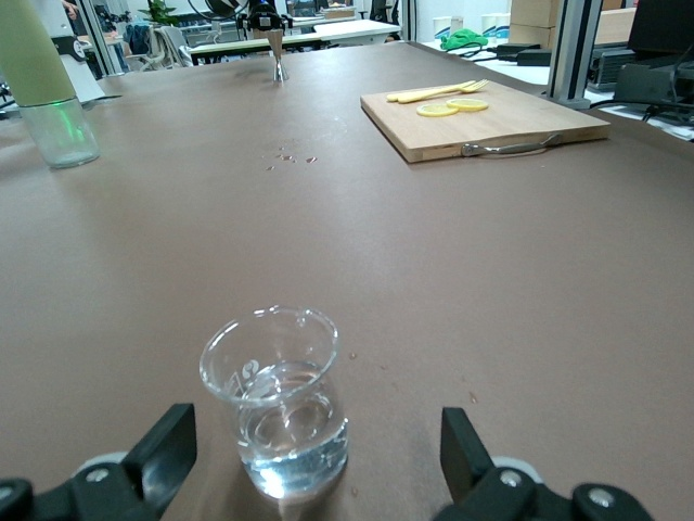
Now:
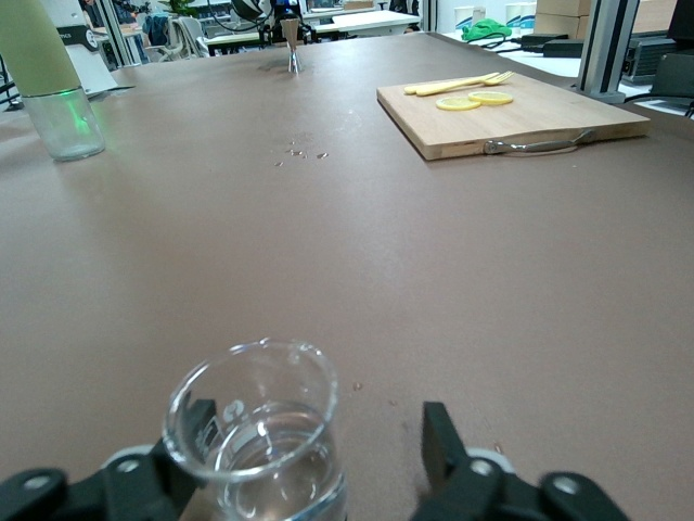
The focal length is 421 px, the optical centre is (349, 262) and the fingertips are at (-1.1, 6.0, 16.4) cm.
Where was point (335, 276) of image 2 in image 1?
[329, 265]
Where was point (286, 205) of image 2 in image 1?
[280, 205]
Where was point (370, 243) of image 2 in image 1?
[359, 237]
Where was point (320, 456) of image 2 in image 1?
[323, 406]
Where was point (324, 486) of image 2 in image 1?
[327, 430]
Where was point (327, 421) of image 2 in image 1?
[328, 366]
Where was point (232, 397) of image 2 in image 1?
[249, 357]
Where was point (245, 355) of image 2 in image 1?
[259, 320]
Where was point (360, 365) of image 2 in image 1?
[354, 338]
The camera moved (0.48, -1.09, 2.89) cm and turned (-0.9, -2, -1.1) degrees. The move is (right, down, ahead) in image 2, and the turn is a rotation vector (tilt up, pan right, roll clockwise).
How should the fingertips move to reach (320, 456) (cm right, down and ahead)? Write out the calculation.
Same point in image 1: (323, 406)
Lens distortion: small
With the camera's turn undone = (323, 406) rotated by (0.9, 2, 1.1) degrees = (335, 398)
Disparity in y = 398 - 456 = -58 px
Pixels from centre = 398 - 262 = 136 px
Depth = (focal length * move down - pixels from centre * move ahead) / disparity = (421 * (-1.09) - 136 * 2.89) / (-58) = (-458.89 - 393.04) / (-58) = -851.93 / (-58) = 14.7 cm
Right of the camera = (x - centre x) * depth / focal length = (320 - 349) * 14.7 / 421 = -1.0 cm
Down from the camera = (y - centre y) * depth / focal length = (456 - 262) * 14.7 / 421 = 6.8 cm
Offset = (right, down, depth) - fingertips = (-1.0, 6.8, 14.7) - (-1.1, 6.0, 16.4) = (0.1, 0.8, -1.7) cm
Would closing now pinch that exact spot? yes
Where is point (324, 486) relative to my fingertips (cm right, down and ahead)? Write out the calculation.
Same point in image 1: (327, 430)
Lens distortion: small
With the camera's turn undone = (327, 430) rotated by (0.9, 2, 1.1) degrees = (339, 422)
Disparity in y = 422 - 486 = -64 px
Pixels from centre = 422 - 262 = 160 px
Depth = (focal length * move down - pixels from centre * move ahead) / disparity = (421 * (-1.09) - 160 * 2.89) / (-64) = (-458.89 - 462.4) / (-64) = -921.29 / (-64) = 14.4 cm
Right of the camera = (x - centre x) * depth / focal length = (324 - 349) * 14.4 / 421 = -0.9 cm
Down from the camera = (y - centre y) * depth / focal length = (486 - 262) * 14.4 / 421 = 7.7 cm
Offset = (right, down, depth) - fingertips = (-0.9, 7.7, 14.4) - (-1.1, 6.0, 16.4) = (0.2, 1.7, -2.0) cm
Would closing now pinch that exact spot? maybe
